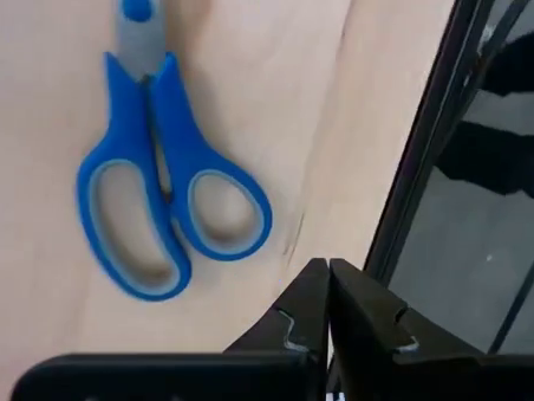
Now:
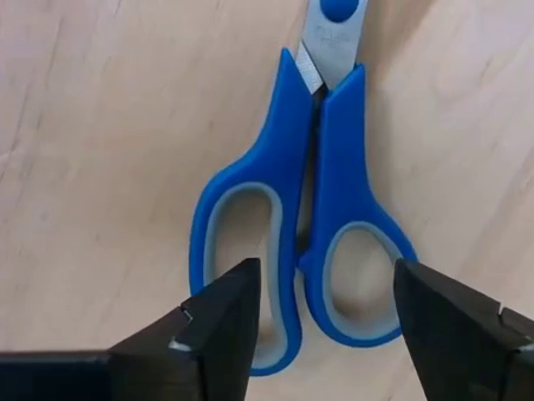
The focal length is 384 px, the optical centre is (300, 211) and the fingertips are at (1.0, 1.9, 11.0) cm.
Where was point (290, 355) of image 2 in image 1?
[185, 279]
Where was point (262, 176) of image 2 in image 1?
[119, 153]
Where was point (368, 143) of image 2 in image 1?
[194, 109]
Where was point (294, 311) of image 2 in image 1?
[179, 247]
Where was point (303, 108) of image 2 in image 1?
[133, 95]
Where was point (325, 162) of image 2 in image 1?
[163, 132]
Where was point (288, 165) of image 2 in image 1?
[136, 139]
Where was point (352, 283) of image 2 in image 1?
[220, 212]
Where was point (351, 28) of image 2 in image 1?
[154, 25]
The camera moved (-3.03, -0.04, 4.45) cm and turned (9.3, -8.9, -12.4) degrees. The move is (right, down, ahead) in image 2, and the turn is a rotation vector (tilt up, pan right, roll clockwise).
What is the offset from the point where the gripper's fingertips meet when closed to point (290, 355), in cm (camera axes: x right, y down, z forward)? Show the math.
Match in image 1: (185, 279)
Lens distortion: small
Corrected for the turn = (185, 279) rotated by (-9.3, 8.9, 12.4) degrees = (226, 321)
Shift in x = 226 − 290 = -64 px
Pixels from centre = 226 − 300 = -74 px
Depth = (focal length × move right − pixels from centre × move ahead) / shift = (384 × (-3.03) − (-74) × 4.45) / (-64) = (-1163.52 − (-329.3)) / (-64) = -834.22 / (-64) = 13.0 cm
Right of the camera = (x − centre x) × depth / focal length = (290 − 300) × 13.0 / 384 = -0.3 cm
Down from the camera = (y − centre y) × depth / focal length = (355 − 211) × 13.0 / 384 = 4.9 cm
From the fingertips = (right, down, depth) − fingertips = (-0.3, 4.9, 13.0) − (1.0, 1.9, 11.0) = (-1.3, 3.0, 2.0) cm
Is that point where the fingertips would close? no
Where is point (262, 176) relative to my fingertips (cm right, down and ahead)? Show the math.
Match in image 1: (119, 153)
Lens distortion: small
Corrected for the turn = (119, 153) rotated by (-9.3, 8.9, 12.4) degrees = (198, 188)
Shift in x = 198 − 262 = -64 px
Pixels from centre = 198 − 300 = -102 px
Depth = (focal length × move right − pixels from centre × move ahead) / shift = (384 × (-3.03) − (-102) × 4.45) / (-64) = (-1163.52 − (-453.9)) / (-64) = -709.62 / (-64) = 11.1 cm
Right of the camera = (x − centre x) × depth / focal length = (262 − 300) × 11.1 / 384 = -1.1 cm
Down from the camera = (y − centre y) × depth / focal length = (176 − 211) × 11.1 / 384 = -1.0 cm
From the fingertips = (right, down, depth) − fingertips = (-1.1, -1.0, 11.1) − (1.0, 1.9, 11.0) = (-2.1, -2.9, 0.1) cm
Is that point where the fingertips would close? no
